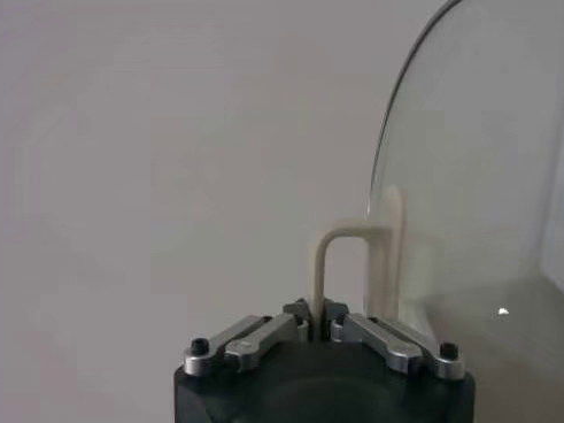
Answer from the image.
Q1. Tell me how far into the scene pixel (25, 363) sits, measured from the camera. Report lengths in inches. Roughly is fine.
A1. 32 in

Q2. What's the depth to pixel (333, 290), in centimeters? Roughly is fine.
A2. 66 cm

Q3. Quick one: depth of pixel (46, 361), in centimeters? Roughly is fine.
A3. 81 cm

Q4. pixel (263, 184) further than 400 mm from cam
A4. yes

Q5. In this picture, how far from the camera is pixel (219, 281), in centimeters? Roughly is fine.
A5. 69 cm

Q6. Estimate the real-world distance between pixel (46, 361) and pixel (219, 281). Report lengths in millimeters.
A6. 444 mm

